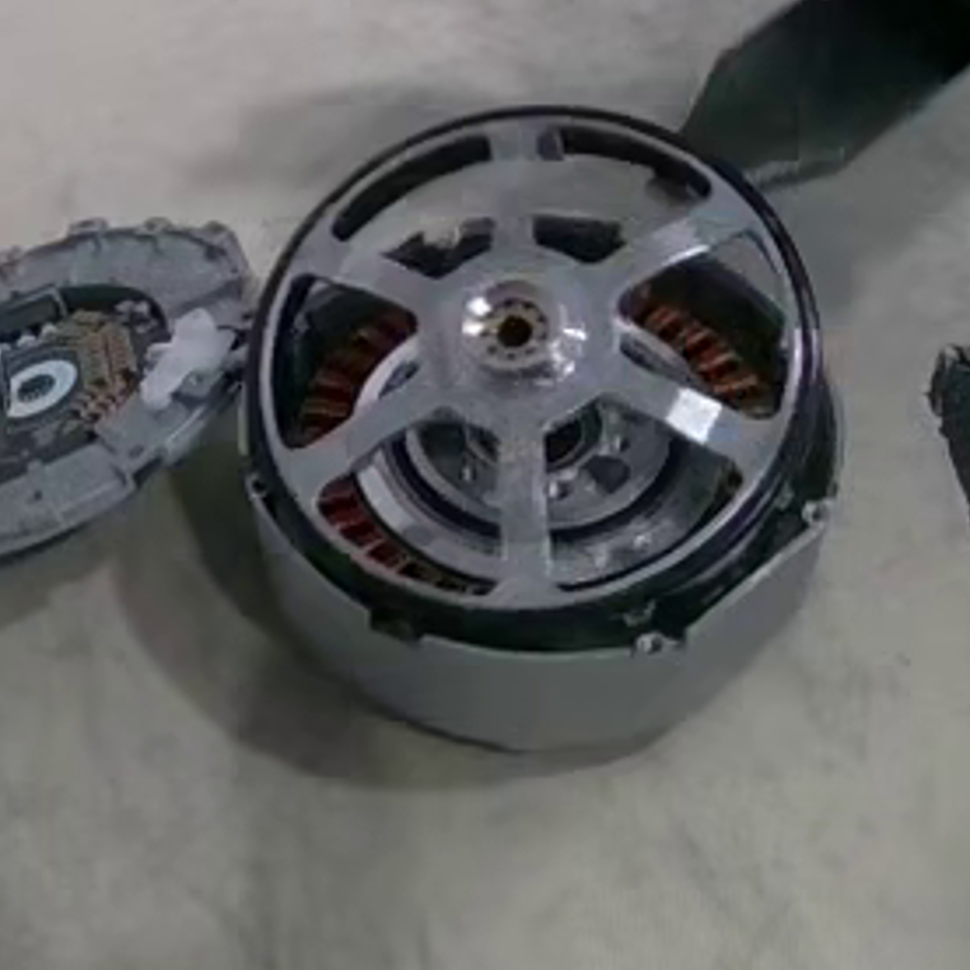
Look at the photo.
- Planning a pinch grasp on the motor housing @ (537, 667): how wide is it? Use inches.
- Approximately 3.0 inches.
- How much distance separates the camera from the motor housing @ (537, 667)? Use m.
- Approximately 0.156 meters.
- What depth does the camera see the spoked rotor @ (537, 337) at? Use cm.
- Approximately 18.3 centimeters.
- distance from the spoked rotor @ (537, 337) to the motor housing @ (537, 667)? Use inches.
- Approximately 1.8 inches.
